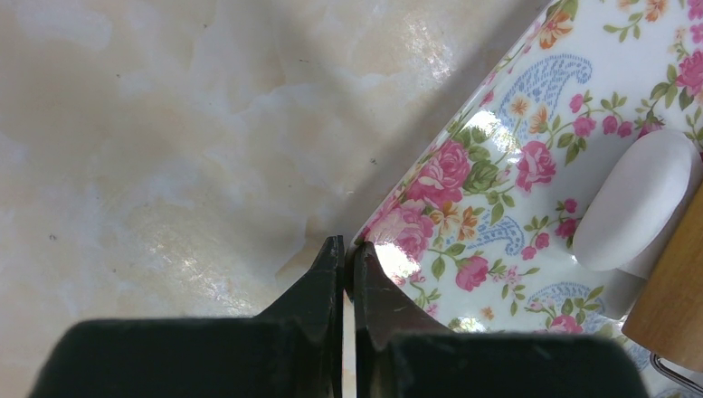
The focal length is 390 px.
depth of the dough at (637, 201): 6 inches
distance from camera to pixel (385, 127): 6 inches
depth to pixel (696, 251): 6 inches
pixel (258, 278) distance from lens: 6 inches
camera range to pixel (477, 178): 6 inches
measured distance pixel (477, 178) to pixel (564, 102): 2 inches
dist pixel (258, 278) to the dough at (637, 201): 6 inches
